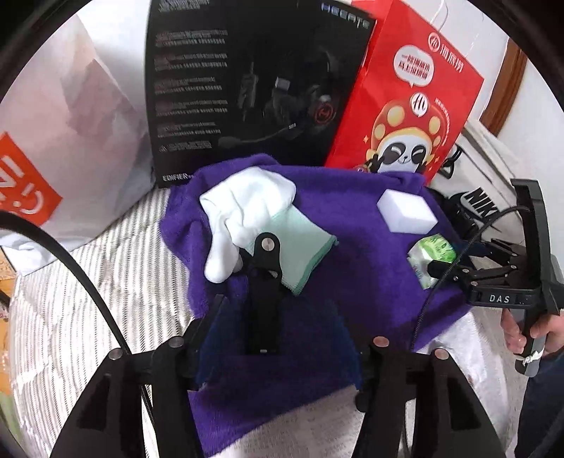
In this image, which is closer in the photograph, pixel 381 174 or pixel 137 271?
pixel 137 271

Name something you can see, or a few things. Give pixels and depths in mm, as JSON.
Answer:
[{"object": "striped bed sheet", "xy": [132, 279], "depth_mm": 159}, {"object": "black headset box", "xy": [247, 88], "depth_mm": 160}]

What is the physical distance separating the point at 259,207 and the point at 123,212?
153 millimetres

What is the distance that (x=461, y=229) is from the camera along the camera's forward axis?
28.9cm

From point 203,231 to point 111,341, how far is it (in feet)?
0.40

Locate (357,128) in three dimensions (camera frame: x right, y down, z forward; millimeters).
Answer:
(94, -138, 219)

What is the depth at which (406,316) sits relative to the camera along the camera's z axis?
18.1 cm

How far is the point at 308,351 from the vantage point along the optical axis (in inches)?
5.84

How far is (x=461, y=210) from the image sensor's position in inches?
11.12

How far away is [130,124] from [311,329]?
25.1cm

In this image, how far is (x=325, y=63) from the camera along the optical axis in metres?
0.15

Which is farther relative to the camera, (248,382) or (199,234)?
(199,234)

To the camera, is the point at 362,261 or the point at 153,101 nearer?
the point at 153,101

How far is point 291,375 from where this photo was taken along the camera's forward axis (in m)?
0.13

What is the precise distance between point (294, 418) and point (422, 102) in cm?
36.6

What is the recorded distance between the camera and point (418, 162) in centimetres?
27.3

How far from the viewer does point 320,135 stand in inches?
8.83

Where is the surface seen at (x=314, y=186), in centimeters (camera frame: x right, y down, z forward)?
(4.2, -6.8, 24.4)
